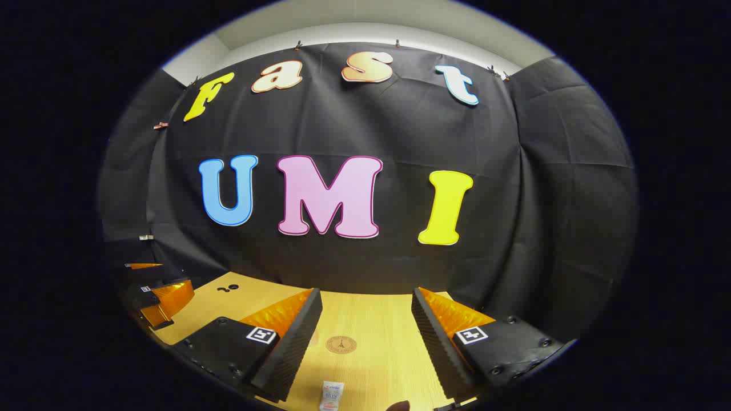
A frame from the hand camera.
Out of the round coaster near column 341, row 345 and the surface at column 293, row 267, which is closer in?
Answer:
round coaster near column 341, row 345
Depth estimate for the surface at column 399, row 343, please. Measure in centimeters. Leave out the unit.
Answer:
41.2
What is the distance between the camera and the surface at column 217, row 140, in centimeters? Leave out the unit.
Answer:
52.0
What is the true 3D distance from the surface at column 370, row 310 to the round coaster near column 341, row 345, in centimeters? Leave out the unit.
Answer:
23.1
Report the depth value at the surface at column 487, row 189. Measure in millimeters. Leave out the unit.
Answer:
610
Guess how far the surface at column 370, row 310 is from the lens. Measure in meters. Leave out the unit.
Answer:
0.612
